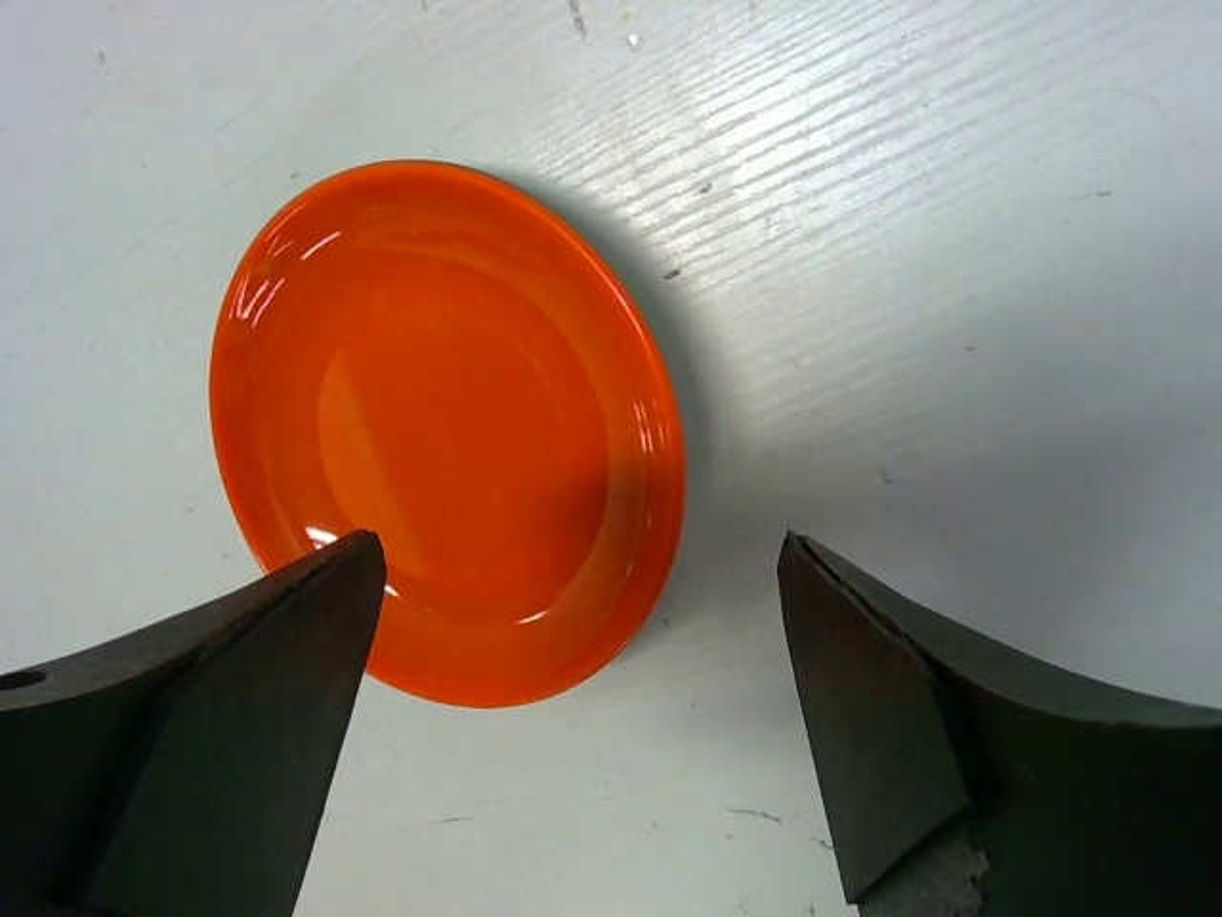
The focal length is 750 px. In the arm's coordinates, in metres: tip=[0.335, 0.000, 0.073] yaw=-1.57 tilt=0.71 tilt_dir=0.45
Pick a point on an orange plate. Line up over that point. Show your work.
Orange plate: pixel (440, 373)
Where the gripper would land: (648, 493)
Offset right in the picture ≈ -0.066 m
Offset up in the picture ≈ 0.026 m
Picture right, in the arm's axes = (cos(yaw), sin(yaw)) = (cos(-1.57), sin(-1.57)) = (0.001, -1.000)
Picture up, in the arm's axes = (-sin(yaw), cos(yaw)) = (1.000, 0.001)
Move = offset right * picture right + offset up * picture up = -0.066 * (0.001, -1.000) + 0.026 * (1.000, 0.001) = (0.026, 0.066) m
New position = tip + move = (0.335, 0.000) + (0.026, 0.066) = (0.361, 0.066) m
Length of the move = sqrt(0.026^2 + 0.066^2) = 0.071 m
Already lined up (within 0.02 m)? 0.071 >= 0.02, so no
